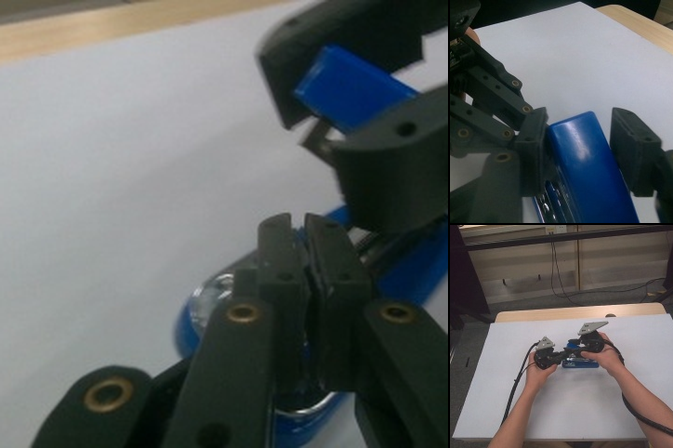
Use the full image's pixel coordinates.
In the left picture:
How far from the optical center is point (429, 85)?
11.51 inches

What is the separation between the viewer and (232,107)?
0.792ft

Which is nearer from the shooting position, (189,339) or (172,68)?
(189,339)

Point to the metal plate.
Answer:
[212,295]

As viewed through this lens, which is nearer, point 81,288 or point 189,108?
point 81,288

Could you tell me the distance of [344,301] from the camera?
61mm

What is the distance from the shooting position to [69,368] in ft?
0.418

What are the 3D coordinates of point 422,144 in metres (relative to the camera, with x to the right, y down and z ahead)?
(0.030, -0.012, 0.059)

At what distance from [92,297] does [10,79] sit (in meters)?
0.159

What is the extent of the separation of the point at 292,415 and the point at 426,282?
0.235 feet

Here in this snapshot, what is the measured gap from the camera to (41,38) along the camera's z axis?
325 mm

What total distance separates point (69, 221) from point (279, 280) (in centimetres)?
12.7

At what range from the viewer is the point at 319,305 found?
6.4cm

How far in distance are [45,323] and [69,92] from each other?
0.147 m

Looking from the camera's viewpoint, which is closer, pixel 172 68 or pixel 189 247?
pixel 189 247

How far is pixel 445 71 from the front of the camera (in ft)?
1.023

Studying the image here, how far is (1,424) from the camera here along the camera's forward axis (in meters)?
0.116

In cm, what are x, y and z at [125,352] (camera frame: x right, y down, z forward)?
(-3.1, 4.1, 13.2)
